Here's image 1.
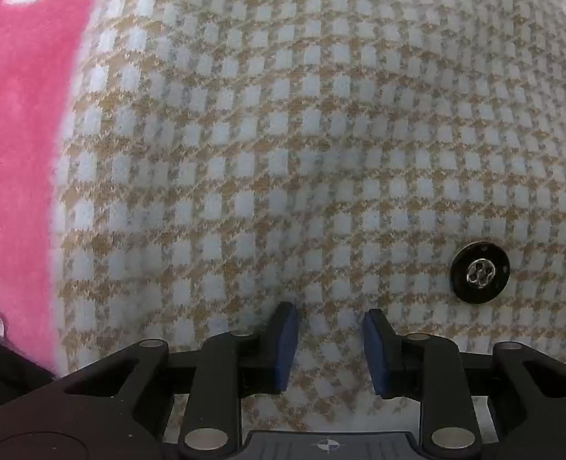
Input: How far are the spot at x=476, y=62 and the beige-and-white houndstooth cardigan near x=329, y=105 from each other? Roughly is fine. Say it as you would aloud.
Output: eight centimetres
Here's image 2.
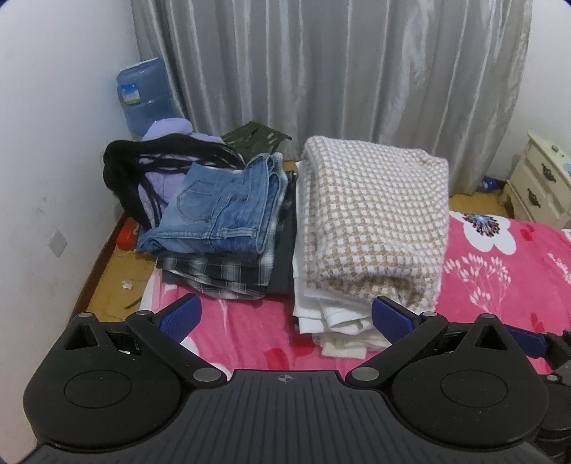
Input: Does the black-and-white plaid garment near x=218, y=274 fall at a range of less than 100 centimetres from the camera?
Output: yes
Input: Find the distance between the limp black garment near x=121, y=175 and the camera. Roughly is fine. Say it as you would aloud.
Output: seventy centimetres
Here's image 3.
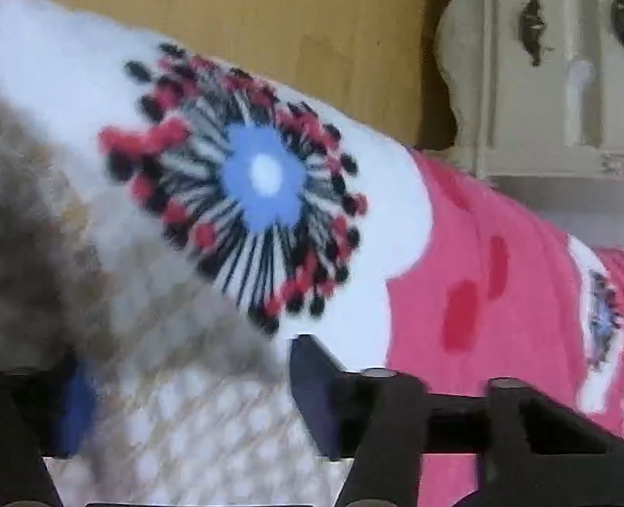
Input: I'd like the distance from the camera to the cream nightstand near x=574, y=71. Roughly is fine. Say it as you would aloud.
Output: ninety-four centimetres
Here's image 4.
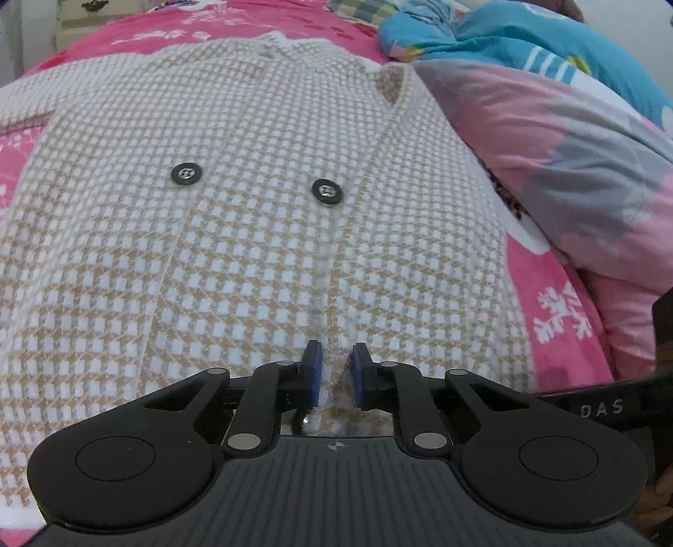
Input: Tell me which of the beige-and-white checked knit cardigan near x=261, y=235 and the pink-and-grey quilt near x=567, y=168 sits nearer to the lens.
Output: the beige-and-white checked knit cardigan
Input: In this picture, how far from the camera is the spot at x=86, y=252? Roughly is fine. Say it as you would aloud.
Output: fifteen centimetres
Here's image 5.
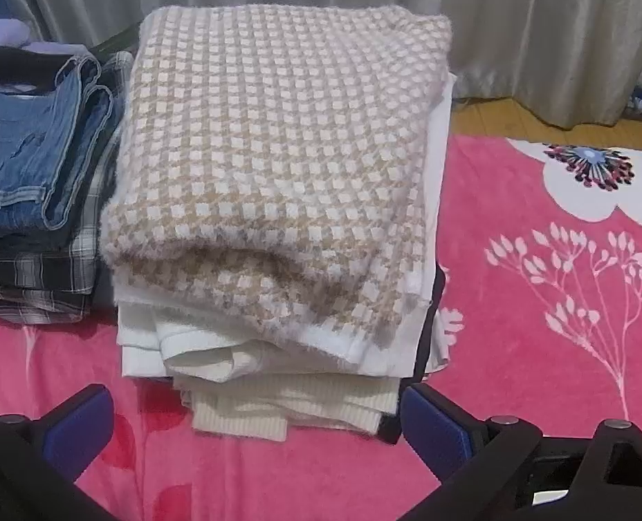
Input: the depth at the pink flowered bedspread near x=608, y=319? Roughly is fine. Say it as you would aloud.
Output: fifty centimetres
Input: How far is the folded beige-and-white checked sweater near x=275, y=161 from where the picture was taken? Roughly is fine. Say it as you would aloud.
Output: thirty centimetres
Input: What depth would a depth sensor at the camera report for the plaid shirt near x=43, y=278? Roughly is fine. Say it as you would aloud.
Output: forty-one centimetres
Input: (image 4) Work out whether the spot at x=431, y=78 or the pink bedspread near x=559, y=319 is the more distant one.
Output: the spot at x=431, y=78
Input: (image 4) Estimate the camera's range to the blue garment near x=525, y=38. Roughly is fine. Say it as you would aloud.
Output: thirty-two centimetres
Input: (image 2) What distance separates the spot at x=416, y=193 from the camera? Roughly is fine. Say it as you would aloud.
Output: thirty centimetres
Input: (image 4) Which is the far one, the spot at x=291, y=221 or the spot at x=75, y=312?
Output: the spot at x=291, y=221
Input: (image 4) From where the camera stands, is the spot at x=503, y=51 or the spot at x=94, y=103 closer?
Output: the spot at x=94, y=103
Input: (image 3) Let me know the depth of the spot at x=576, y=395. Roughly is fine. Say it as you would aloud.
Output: sixty-four centimetres
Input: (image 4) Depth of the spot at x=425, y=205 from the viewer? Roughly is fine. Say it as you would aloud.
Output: twenty-six centimetres
